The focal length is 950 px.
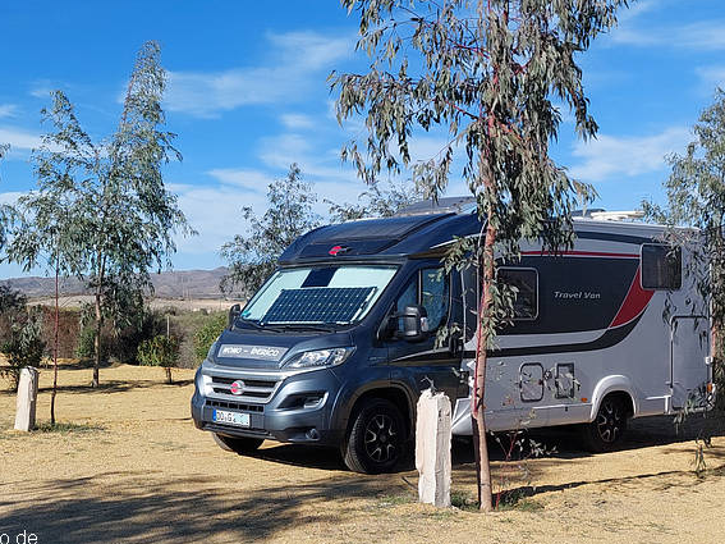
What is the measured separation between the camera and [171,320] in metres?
30.4

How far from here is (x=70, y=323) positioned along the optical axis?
29052mm

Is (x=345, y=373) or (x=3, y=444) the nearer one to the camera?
(x=345, y=373)

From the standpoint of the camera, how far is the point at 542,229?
25.1 ft

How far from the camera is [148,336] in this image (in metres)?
28.4

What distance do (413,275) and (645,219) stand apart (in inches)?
133

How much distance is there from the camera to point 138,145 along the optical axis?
1362cm

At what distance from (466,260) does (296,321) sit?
2698 mm

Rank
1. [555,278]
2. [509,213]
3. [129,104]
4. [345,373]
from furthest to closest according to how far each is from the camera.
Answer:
[129,104] → [555,278] → [345,373] → [509,213]

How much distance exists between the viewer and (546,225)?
7765 mm

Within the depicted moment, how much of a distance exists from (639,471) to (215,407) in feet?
15.0

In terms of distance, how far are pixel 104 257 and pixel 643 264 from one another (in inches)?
328

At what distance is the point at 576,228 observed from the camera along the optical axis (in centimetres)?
1109

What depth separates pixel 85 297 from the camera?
21301 mm

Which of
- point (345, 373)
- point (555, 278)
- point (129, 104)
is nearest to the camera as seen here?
point (345, 373)

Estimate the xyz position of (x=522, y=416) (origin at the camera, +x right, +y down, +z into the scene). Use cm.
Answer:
(176, 160, 1057)

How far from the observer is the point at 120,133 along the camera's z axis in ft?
44.1

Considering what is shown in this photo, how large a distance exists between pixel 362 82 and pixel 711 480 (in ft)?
17.8

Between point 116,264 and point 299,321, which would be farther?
point 116,264

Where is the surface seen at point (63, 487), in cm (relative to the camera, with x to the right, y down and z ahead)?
(-272, 195, 857)

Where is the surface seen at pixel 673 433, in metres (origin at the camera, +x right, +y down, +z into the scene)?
(4.41, 2.29, 13.67)

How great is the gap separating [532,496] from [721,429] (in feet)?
22.9

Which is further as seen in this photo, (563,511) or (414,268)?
(414,268)
